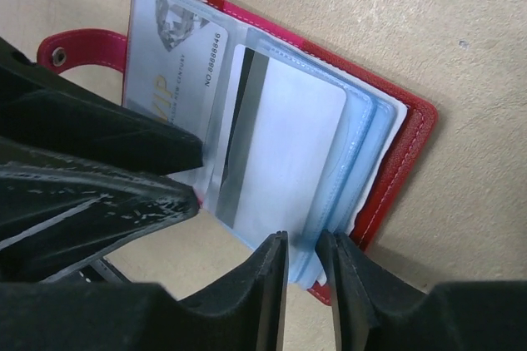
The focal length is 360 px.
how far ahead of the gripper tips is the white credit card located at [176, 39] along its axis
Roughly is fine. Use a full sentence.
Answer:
The fingertips would draw even with the white credit card located at [176, 39] after a forward move of 0.07m.
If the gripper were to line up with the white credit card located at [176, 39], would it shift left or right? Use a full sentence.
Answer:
The side of the gripper that the white credit card located at [176, 39] is on is the left.
